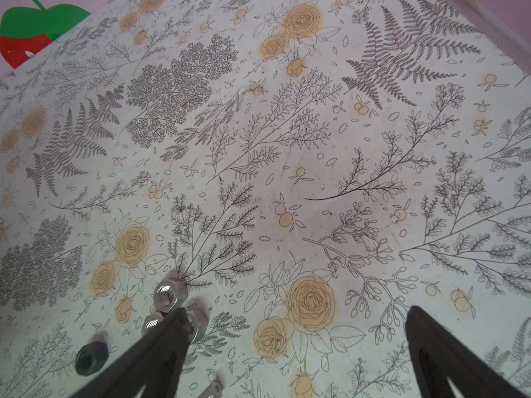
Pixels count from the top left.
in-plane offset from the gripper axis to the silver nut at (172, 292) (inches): 4 left and 3 down
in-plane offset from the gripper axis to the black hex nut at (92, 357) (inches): 7 left and 5 down
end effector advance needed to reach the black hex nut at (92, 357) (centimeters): 5
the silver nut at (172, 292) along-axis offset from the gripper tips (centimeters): 7
